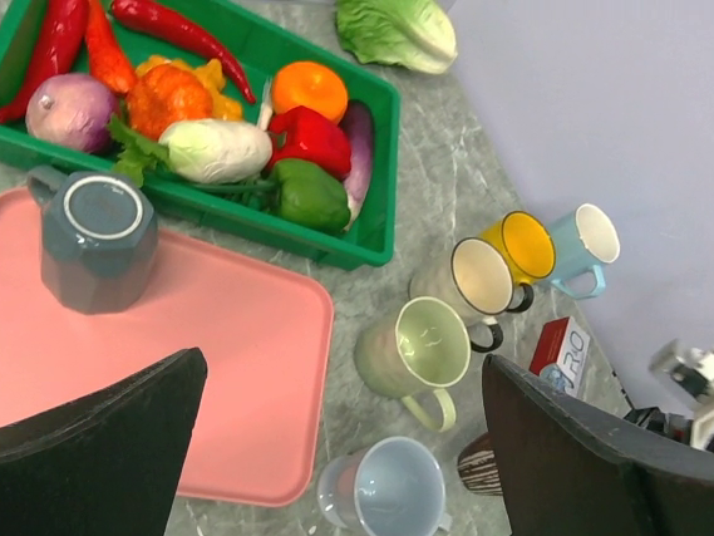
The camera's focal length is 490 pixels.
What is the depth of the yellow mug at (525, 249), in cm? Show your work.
Physical span ≈ 8.7 cm
Opposite edges: (501, 219), (546, 276)
Apparent span = √((546 - 501)² + (276 - 219)²) = 73 px
Depth = focal length · physical span / apparent span = 490 · 8.7 / 73 = 58.4 cm
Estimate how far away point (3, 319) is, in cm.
37.1
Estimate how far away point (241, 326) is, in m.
0.464
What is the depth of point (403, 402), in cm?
50.8
